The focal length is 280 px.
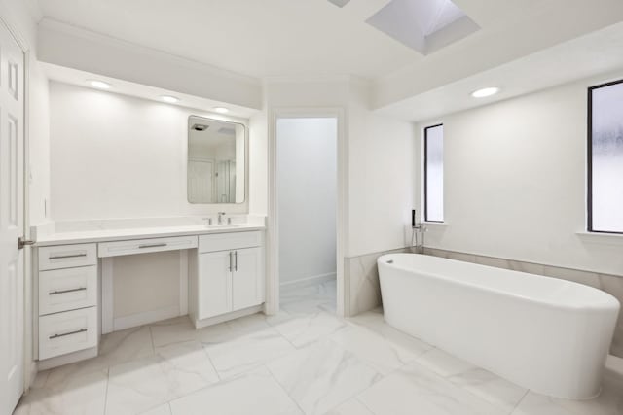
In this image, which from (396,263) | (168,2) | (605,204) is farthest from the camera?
(396,263)

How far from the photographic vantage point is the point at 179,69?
97.6 inches

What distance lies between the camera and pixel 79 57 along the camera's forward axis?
6.75ft

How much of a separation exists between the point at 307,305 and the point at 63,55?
3059 mm

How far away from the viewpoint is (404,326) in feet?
8.16

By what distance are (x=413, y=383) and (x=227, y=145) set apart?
279cm

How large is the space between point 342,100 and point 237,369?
2524mm

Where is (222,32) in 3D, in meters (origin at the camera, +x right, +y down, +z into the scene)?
(-0.67, -1.31, 2.07)

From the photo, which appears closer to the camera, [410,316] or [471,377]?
[471,377]

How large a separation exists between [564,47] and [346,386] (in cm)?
252

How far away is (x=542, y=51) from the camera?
1763mm

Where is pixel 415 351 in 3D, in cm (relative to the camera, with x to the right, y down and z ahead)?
(82, 114, 218)

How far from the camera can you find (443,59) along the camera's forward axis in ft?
7.48

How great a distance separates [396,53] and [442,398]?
2557mm

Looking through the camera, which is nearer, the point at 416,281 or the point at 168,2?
the point at 168,2

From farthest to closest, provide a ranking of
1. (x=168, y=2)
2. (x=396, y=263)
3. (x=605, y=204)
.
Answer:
(x=396, y=263) > (x=605, y=204) > (x=168, y=2)

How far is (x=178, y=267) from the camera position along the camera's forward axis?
2859 millimetres

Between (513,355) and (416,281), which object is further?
(416,281)

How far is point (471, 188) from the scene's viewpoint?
2.90m

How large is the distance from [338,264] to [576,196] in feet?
6.80

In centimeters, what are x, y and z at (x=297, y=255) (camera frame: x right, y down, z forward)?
(-20, 67, 389)

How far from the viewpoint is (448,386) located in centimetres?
177

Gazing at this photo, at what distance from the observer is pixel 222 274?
2631 mm
